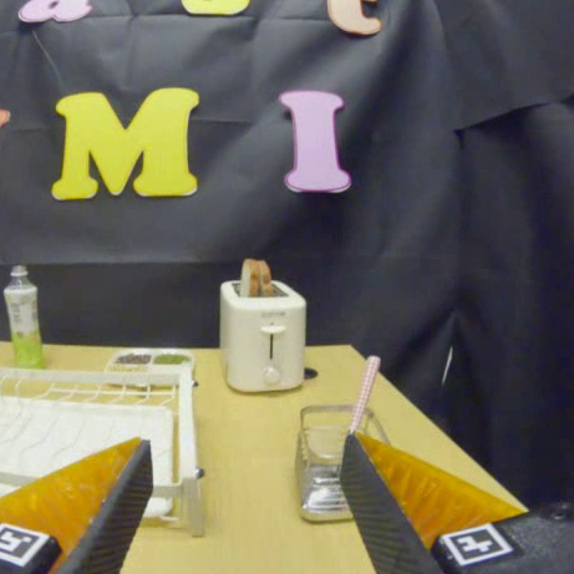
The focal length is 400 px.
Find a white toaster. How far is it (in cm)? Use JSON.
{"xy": [260, 320], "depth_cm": 59.4}
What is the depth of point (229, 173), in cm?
89.7
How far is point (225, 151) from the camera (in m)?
0.886
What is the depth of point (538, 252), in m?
0.680
